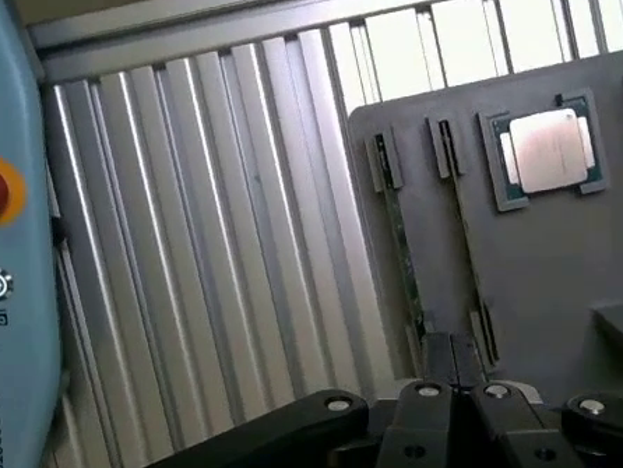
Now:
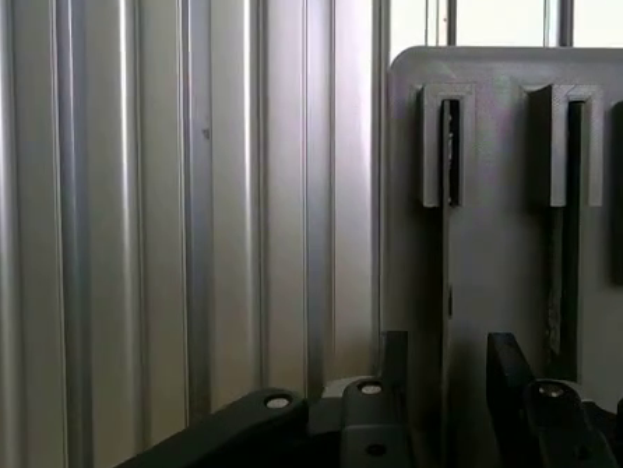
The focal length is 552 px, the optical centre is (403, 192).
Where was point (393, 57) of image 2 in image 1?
[348, 116]
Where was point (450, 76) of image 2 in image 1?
[381, 119]
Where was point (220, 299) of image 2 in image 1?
[284, 268]
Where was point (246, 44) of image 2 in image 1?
[269, 126]
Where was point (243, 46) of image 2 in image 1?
[267, 128]
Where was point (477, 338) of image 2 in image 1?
[427, 259]
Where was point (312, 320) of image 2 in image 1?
[336, 270]
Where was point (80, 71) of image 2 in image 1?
[184, 161]
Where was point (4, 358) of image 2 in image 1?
[177, 323]
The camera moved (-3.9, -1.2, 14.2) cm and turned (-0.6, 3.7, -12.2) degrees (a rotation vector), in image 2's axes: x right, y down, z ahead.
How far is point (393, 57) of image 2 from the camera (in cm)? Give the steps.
In image 1: (348, 116)
Lens distortion: small
With the camera's turn undone = (348, 116) rotated by (0.6, -3.7, 12.2) degrees = (330, 96)
Parallax in x = 330 - 393 = -63 px
Pixels from centre = 330 - 403 = -73 px
Depth = (focal length * move right - pixels from centre * move ahead) / parallax = (552 * (-3.9) - (-73) * 14.2) / (-63) = (-2152.8 - (-1036.6)) / (-63) = -1116.2 / (-63) = 17.7 cm
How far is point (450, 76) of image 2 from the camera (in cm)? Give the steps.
In image 1: (381, 119)
Lens distortion: small
With the camera's turn undone = (381, 119) rotated by (0.6, -3.7, 12.2) degrees = (362, 106)
Parallax in x = 362 - 450 = -88 px
Pixels from centre = 362 - 403 = -41 px
Depth = (focal length * move right - pixels from centre * move ahead) / parallax = (552 * (-3.9) - (-41) * 14.2) / (-88) = (-2152.8 - (-582.2)) / (-88) = -1570.6 / (-88) = 17.8 cm
